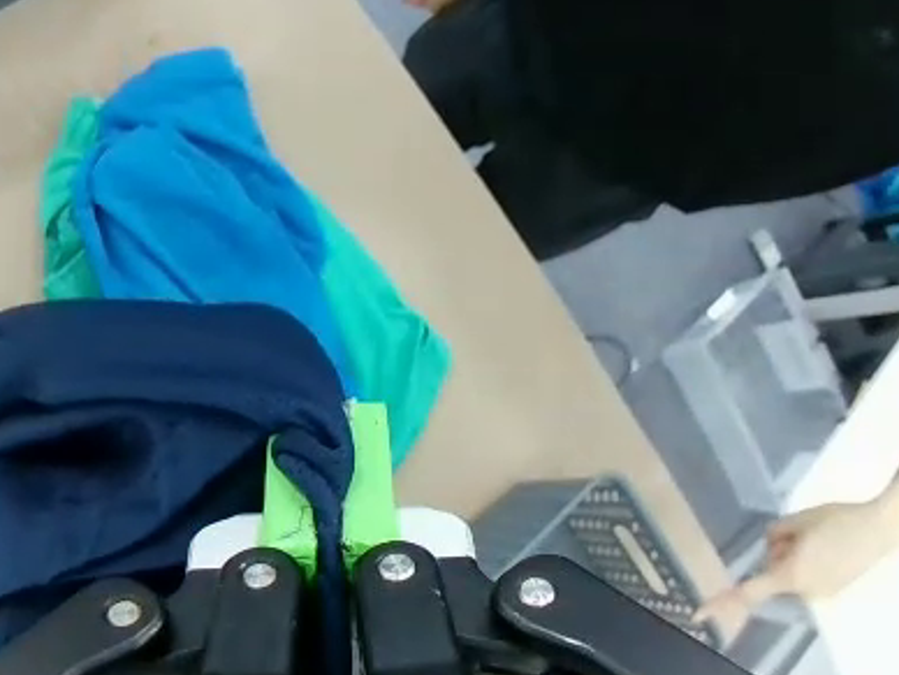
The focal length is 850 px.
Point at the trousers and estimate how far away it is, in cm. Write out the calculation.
Position in the image: (464, 56)
Opposite edges: (448, 8), (600, 236)
Apparent size = sqrt((600 - 448)^2 + (236 - 8)^2) = 274 px
Physical size: about 31.4 cm
Distance = focal length * physical size / apparent size = 850 * 31.4 / 274 = 97.4 cm
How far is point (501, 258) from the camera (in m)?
0.766
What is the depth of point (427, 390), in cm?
69.7
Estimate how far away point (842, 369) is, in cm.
203.8
